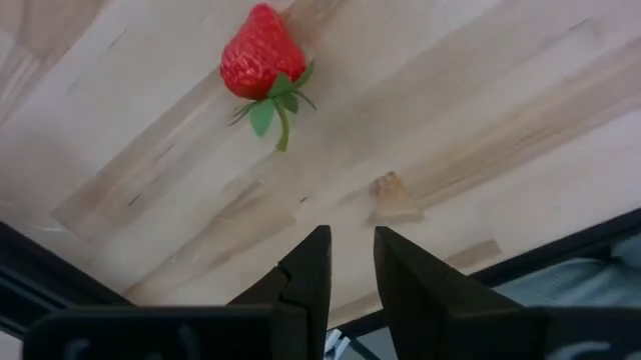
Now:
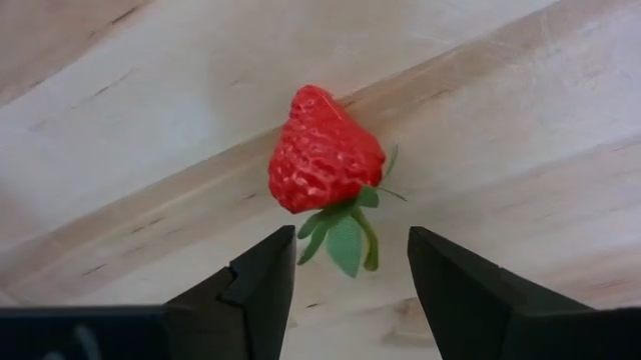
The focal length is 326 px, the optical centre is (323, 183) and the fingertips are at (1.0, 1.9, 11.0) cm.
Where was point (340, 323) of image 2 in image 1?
[329, 213]
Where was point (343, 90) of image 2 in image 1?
[280, 7]
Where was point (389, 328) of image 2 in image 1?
[369, 210]
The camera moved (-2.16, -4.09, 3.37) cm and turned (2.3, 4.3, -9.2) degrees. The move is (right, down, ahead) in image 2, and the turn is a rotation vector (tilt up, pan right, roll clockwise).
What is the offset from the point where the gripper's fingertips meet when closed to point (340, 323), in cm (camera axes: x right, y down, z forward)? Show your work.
Same point in image 1: (329, 213)
Lens distortion: small
With the camera's turn undone = (329, 213) rotated by (-2.3, -4.3, 9.2) degrees = (299, 225)
Shift in y = 225 - 323 = -98 px
Pixels from centre = 225 - 183 = 42 px
Depth = (focal length * move down - pixels from centre * move ahead) / shift = (326 * (-4.09) - 42 * 3.37) / (-98) = (-1333.34 - 141.54) / (-98) = -1474.88 / (-98) = 15.0 cm
Right of the camera = (x - centre x) * depth / focal length = (340 - 323) * 15.0 / 326 = 0.8 cm
Down from the camera = (y - centre y) * depth / focal length = (323 - 183) * 15.0 / 326 = 6.4 cm
Offset = (right, down, depth) - fingertips = (0.8, 6.4, 15.0) - (1.0, 1.9, 11.0) = (-0.2, 4.5, 4.0) cm
Is that point where the fingertips would close? no
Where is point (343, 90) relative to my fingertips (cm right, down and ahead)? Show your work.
Same point in image 1: (280, 7)
Lens distortion: small
With the camera's turn undone = (280, 7) rotated by (-2.3, -4.3, 9.2) degrees = (284, 15)
Shift in y = 15 - 90 = -75 px
Pixels from centre = 15 - 183 = -168 px
Depth = (focal length * move down - pixels from centre * move ahead) / shift = (326 * (-4.09) - (-168) * 3.37) / (-75) = (-1333.34 - (-566.16)) / (-75) = -767.18 / (-75) = 10.2 cm
Right of the camera = (x - centre x) * depth / focal length = (343 - 323) * 10.2 / 326 = 0.6 cm
Down from the camera = (y - centre y) * depth / focal length = (90 - 183) * 10.2 / 326 = -2.9 cm
Offset = (right, down, depth) - fingertips = (0.6, -2.9, 10.2) - (1.0, 1.9, 11.0) = (-0.4, -4.8, -0.8) cm
Is that point where the fingertips would close? no
